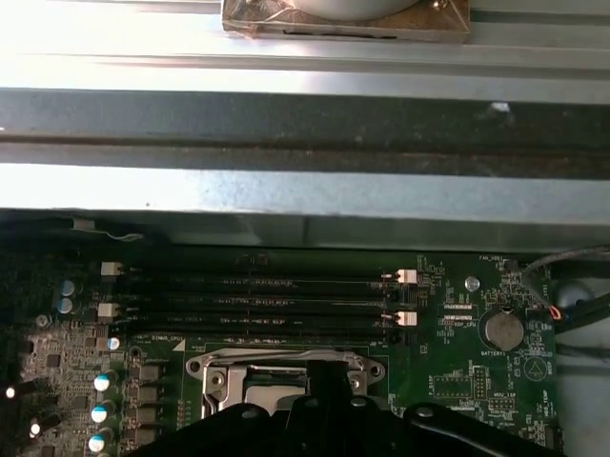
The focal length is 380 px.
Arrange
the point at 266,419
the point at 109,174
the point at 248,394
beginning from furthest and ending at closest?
the point at 248,394, the point at 266,419, the point at 109,174

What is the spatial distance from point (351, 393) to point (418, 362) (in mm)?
88

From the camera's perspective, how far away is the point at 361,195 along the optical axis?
56mm

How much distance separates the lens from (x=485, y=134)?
0.06 m

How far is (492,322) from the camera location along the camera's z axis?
0.20 meters

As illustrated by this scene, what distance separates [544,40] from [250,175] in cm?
28.4

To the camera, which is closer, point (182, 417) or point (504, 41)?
point (182, 417)

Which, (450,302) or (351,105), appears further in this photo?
(450,302)

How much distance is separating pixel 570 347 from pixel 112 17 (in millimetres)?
350

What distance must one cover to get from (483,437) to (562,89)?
0.804 feet

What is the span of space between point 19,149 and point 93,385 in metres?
0.18

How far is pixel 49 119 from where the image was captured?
0.06 m

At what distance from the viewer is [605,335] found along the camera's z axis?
0.22m

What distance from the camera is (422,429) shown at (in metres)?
0.10

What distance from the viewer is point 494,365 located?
0.20 metres

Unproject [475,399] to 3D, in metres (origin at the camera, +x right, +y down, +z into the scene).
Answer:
(0.090, 0.087, 0.195)

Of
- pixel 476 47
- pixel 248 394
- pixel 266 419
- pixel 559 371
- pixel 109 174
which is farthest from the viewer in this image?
pixel 476 47

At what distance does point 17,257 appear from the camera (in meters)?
0.20

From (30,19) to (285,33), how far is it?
0.556 ft

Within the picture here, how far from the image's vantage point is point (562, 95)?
24.4cm

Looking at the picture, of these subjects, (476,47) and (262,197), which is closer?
(262,197)

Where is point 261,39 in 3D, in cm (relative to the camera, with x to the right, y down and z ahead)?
(-2.7, -12.7, 24.6)

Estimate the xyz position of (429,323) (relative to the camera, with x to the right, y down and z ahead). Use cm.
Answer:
(6.7, 4.8, 20.0)
